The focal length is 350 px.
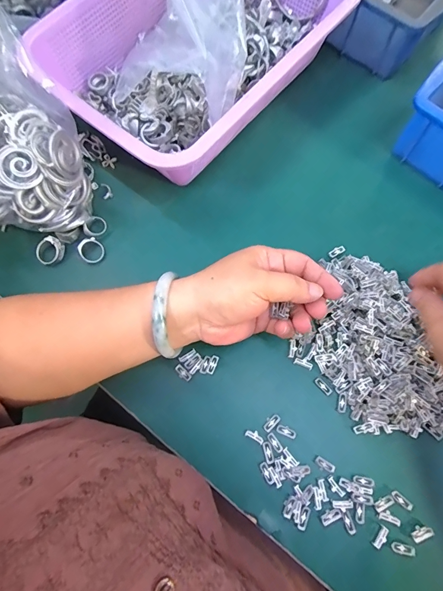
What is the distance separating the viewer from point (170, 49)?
0.38 m

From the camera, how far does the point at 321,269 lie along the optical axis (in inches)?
10.88

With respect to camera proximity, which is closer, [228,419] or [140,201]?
[228,419]

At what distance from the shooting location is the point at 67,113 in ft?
1.02

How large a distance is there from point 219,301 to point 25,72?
0.787 ft

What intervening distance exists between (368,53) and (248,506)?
49.1cm

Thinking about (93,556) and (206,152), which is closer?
(93,556)

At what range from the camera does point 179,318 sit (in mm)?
257

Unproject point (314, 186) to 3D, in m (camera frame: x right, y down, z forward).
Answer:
(0.101, -0.119, 0.375)

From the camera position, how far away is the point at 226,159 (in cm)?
38.4

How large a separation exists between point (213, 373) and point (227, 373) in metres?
0.01

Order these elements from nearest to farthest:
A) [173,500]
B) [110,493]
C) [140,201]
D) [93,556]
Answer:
[93,556] < [110,493] < [173,500] < [140,201]

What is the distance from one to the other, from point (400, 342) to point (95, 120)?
327mm

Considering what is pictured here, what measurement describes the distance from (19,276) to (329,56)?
1.442ft

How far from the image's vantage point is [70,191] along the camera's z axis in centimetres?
32.0

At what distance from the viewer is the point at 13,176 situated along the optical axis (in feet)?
0.99

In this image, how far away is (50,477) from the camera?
204 millimetres

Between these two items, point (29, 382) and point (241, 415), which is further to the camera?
point (241, 415)

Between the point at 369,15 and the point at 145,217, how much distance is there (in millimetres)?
323

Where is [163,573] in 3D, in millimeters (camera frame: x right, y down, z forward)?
(-32, 153, 190)

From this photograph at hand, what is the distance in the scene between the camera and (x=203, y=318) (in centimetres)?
25.4

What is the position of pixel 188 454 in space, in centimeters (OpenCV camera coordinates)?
(-2.8, 13.9, 30.0)

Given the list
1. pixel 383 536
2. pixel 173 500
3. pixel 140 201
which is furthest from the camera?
pixel 140 201
